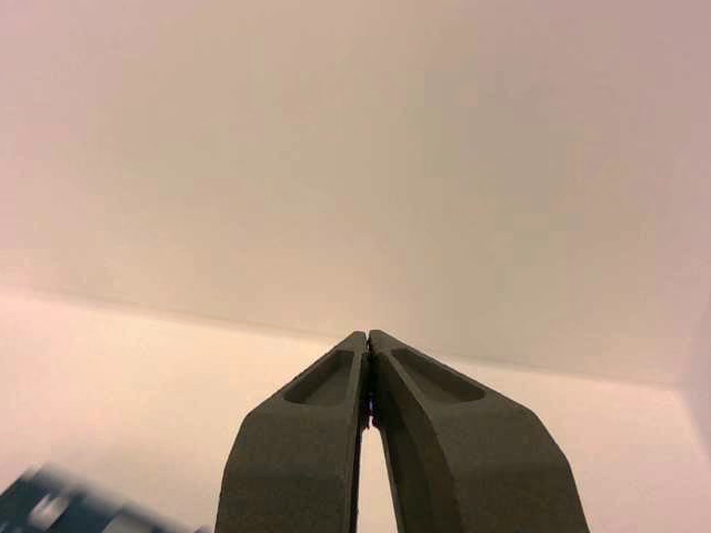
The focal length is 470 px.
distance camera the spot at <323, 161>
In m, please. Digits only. 0.572
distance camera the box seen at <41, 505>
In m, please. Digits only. 0.386
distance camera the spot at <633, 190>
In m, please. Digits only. 0.513
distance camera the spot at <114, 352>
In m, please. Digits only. 0.682
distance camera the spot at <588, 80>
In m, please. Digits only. 0.470
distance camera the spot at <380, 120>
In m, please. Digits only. 0.533
